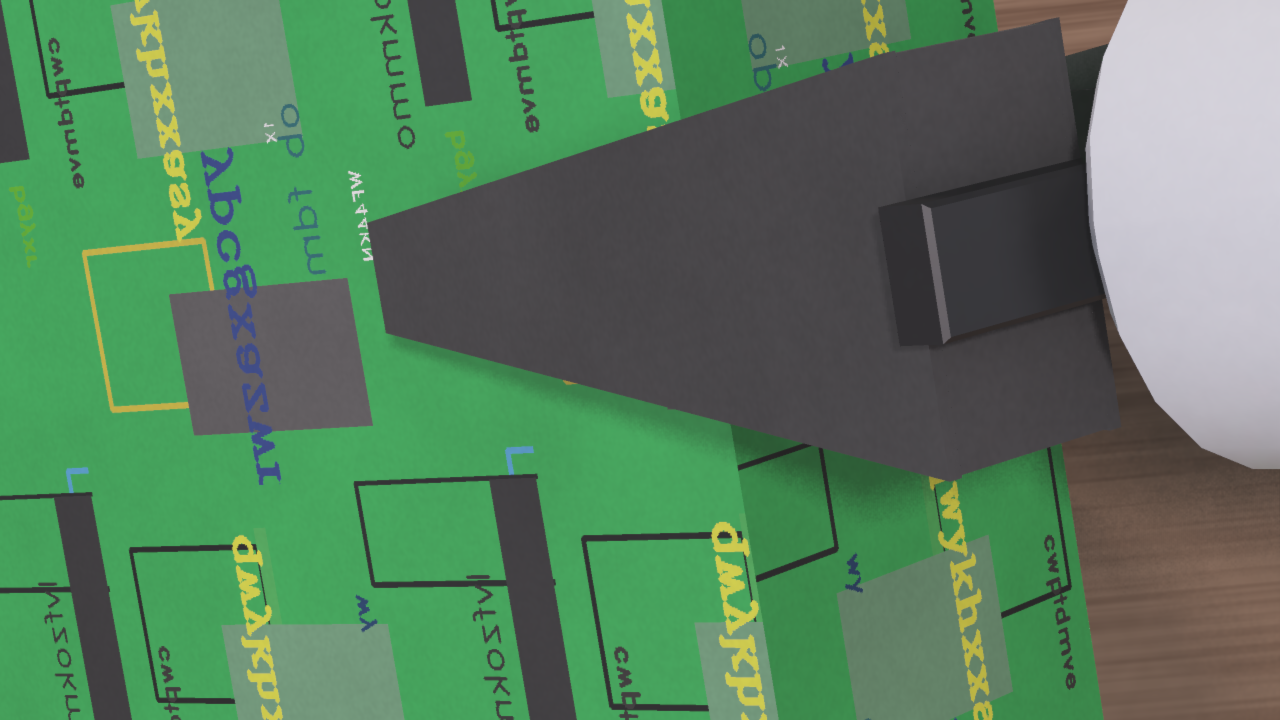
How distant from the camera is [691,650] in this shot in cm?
40.9

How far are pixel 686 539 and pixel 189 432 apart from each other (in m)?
0.078

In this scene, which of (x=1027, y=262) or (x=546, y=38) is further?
(x=546, y=38)

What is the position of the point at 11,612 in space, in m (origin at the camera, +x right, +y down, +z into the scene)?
(-0.081, 0.032, 0.485)

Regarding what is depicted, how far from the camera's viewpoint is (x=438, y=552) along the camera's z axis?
43.2cm

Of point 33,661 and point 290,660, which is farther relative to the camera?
point 33,661

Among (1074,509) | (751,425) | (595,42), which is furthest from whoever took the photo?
(1074,509)

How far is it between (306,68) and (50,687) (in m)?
0.099

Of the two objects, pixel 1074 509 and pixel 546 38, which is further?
pixel 1074 509

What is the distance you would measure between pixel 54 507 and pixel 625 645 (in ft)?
0.310

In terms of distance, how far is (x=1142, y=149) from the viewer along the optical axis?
315mm

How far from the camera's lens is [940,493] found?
0.426 metres

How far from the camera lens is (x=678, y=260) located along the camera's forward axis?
35.2 cm

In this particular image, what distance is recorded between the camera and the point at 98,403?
1.528 ft

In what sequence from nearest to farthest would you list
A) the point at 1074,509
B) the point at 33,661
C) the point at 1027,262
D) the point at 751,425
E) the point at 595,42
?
the point at 1027,262
the point at 751,425
the point at 595,42
the point at 33,661
the point at 1074,509

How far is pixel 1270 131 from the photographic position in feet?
1.000

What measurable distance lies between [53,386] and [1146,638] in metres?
0.233

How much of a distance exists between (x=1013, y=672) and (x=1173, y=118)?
0.135m

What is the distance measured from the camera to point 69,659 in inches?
18.85

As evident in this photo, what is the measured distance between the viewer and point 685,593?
408 mm

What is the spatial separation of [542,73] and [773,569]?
0.059 metres

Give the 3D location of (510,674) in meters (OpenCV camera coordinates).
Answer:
(-0.015, 0.036, 0.428)

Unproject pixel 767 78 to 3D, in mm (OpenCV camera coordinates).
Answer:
(14, -30, 407)
